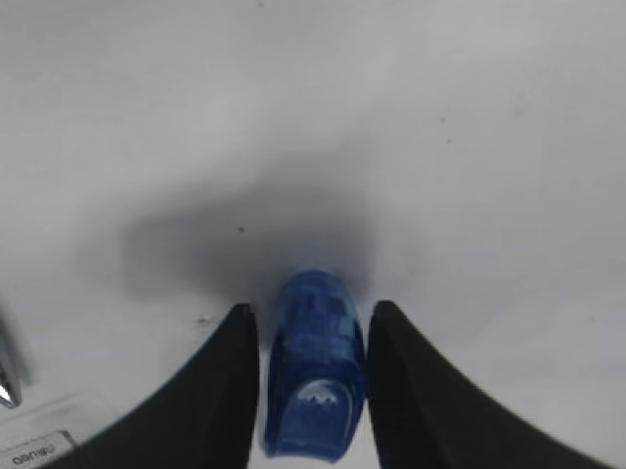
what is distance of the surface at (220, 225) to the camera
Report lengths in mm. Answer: 119
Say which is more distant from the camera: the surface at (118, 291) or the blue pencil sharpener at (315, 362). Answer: surface at (118, 291)
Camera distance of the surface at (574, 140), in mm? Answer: 116
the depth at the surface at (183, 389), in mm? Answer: 80
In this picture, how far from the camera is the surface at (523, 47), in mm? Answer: 107
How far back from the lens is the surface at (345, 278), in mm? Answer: 126
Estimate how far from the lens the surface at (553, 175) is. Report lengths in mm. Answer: 119
